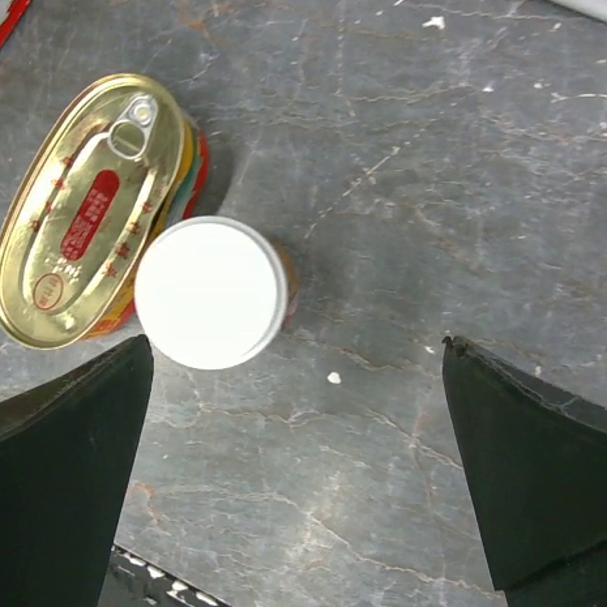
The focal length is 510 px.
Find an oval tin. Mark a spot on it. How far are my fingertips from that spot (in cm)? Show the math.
Where the fingertips would meet: pixel (295, 354), depth ≈ 14.9 cm
Oval tin: pixel (106, 170), depth ≈ 25.5 cm
Forward = object depth - fingertip depth = 25.5 - 14.9 = 10.6 cm
Right of the fingertips ≈ -9.6 cm
Down from the fingertips ≈ -8.0 cm
Distance = √(forward² + right² + down²) = √(10.6² + (-9.6)² + (-8.0)²) = 16.4 cm
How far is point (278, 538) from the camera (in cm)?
29.4
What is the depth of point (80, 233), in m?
0.257
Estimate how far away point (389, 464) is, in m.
0.286
